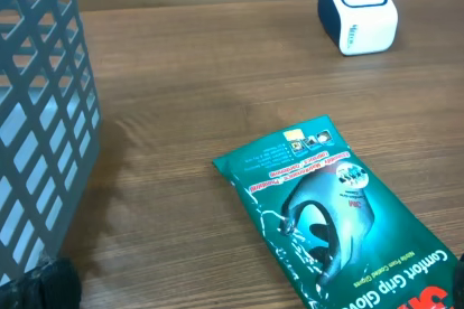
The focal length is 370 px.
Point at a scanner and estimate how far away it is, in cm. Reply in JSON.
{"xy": [360, 8], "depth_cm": 49.7}
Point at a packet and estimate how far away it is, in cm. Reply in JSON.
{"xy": [339, 225], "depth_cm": 30.8}
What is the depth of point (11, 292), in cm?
7.1
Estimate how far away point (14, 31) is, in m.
0.20
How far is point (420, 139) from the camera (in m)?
0.41
